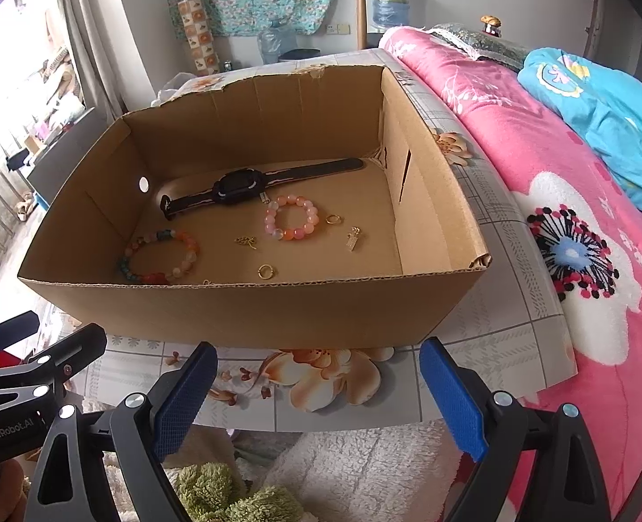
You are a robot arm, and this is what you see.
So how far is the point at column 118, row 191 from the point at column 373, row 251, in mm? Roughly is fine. Around 280 mm.
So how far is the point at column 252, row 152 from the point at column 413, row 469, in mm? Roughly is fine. Around 353 mm.
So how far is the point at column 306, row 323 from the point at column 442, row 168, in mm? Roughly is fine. Around 104 mm.
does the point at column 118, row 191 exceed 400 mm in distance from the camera No.
